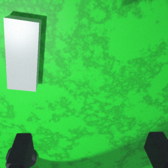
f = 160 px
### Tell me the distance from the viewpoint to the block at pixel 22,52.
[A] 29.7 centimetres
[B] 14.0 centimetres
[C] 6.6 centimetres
[A]

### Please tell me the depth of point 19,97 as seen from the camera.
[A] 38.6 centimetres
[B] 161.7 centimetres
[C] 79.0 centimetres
[A]

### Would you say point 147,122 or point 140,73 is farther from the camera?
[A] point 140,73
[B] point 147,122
[B]

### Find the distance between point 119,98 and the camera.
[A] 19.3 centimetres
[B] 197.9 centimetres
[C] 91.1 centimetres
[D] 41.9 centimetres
[D]

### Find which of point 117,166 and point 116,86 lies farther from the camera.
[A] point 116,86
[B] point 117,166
[B]

